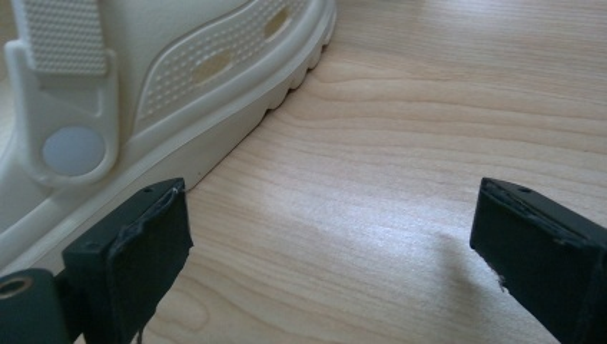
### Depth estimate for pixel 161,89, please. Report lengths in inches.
The camera is 4.2 inches from pixel 161,89.

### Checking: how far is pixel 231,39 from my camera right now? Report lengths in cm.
11.7 centimetres.

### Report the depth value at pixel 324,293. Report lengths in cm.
Looks like 11.1 centimetres.

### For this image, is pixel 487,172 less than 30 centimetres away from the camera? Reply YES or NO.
YES

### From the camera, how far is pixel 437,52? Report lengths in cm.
Approximately 15.1 centimetres.

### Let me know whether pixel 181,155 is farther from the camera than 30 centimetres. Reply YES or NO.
NO

